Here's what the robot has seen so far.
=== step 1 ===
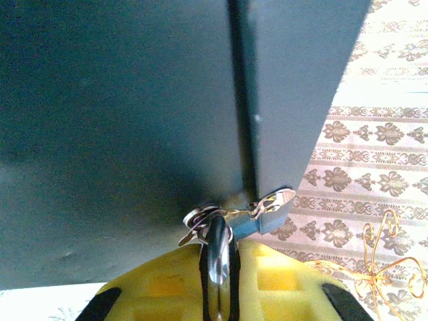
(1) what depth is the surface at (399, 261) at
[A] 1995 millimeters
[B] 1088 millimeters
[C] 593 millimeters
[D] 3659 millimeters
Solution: [C] 593 millimeters
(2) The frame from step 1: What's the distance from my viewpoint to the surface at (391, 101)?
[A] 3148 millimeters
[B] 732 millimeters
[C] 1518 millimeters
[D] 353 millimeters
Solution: [B] 732 millimeters
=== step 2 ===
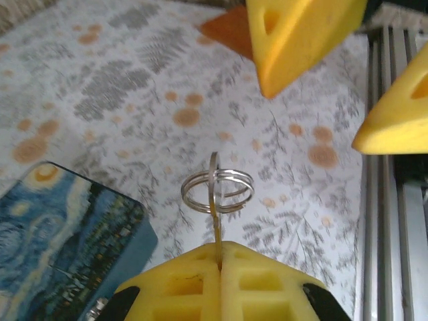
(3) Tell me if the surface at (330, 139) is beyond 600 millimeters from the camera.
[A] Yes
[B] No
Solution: [B] No
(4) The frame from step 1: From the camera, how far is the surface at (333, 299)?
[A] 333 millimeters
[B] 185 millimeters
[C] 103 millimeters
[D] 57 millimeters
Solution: [D] 57 millimeters
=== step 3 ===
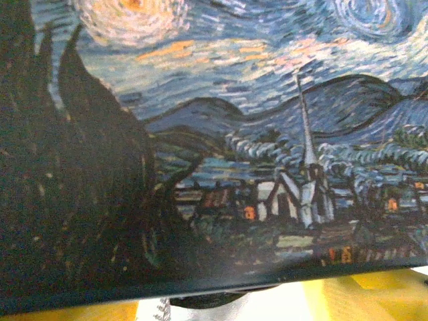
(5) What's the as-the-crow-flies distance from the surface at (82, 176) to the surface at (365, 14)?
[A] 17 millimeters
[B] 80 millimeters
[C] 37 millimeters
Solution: [B] 80 millimeters
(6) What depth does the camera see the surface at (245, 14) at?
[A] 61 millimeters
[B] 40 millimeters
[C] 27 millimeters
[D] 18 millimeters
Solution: [A] 61 millimeters
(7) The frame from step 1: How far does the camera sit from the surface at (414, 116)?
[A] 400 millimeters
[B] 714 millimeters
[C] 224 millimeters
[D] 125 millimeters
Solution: [B] 714 millimeters
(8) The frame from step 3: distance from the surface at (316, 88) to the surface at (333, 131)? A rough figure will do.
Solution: 11 millimeters
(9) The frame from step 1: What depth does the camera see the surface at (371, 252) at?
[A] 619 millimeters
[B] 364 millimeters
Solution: [A] 619 millimeters
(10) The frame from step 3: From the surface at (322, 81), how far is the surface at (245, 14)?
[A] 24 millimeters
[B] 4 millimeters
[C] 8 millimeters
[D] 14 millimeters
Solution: [A] 24 millimeters
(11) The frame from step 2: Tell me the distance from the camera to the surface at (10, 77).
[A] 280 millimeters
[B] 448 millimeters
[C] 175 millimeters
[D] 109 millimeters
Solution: [B] 448 millimeters
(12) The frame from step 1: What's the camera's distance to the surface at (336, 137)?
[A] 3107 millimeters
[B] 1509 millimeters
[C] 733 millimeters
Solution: [C] 733 millimeters
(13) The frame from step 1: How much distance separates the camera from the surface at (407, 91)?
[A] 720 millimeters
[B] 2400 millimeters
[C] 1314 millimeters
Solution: [A] 720 millimeters
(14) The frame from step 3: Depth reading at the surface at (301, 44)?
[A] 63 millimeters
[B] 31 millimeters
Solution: [A] 63 millimeters
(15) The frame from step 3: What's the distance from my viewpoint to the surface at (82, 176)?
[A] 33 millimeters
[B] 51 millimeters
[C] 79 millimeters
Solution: [B] 51 millimeters
